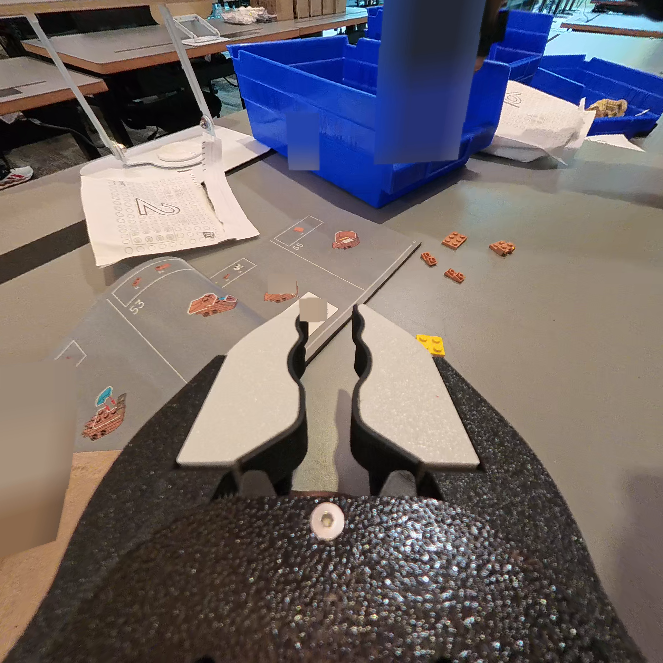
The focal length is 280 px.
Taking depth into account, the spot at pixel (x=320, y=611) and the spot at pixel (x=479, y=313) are 23.2cm apart.
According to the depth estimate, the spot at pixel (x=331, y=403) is 18.2cm from the camera.
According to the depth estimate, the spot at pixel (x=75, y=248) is 27.6cm from the camera.
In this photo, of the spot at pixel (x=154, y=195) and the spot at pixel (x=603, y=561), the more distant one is the spot at pixel (x=154, y=195).
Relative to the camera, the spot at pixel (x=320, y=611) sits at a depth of 4.0cm.
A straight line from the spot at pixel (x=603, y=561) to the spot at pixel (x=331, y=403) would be 15.3cm long.
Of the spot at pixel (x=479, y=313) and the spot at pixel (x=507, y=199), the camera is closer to the spot at pixel (x=479, y=313).
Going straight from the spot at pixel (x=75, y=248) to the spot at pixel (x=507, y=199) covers 47.9cm.
